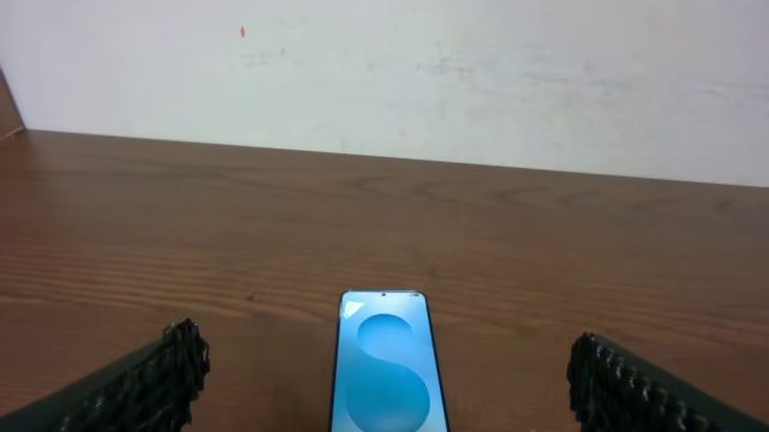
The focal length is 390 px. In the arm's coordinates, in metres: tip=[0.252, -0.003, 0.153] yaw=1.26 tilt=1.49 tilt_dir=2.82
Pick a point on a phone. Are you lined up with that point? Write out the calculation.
Phone: at (388, 389)
Going straight down, the gripper lands: below the picture
Error right in the picture ≈ 0.015 m
Error up in the picture ≈ 0.099 m
Picture right, in the arm's axes = (cos(yaw), sin(yaw)) = (cos(1.26), sin(1.26)) = (0.306, 0.952)
Picture up, in the arm's axes = (-sin(yaw), cos(yaw)) = (-0.952, 0.306)
Move = error right × picture right + error up × picture up = 0.015 × (0.306, 0.952) + 0.099 × (-0.952, 0.306) = (-0.090, 0.045) m
Target = tip + move = (0.252, -0.003) + (-0.090, 0.045) = (0.162, 0.042) m
Length of the move = √((-0.090)² + 0.045²) = 0.101 m
Lined up (within 0.02 m)? 0.101 ≥ 0.02, so no
